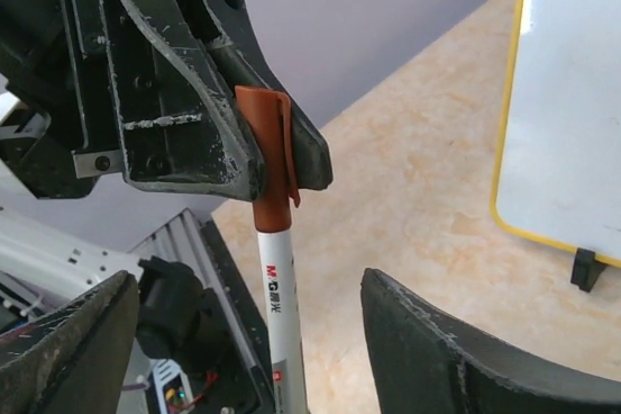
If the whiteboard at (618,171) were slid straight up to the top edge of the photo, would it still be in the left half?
No

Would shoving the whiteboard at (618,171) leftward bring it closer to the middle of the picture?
Yes

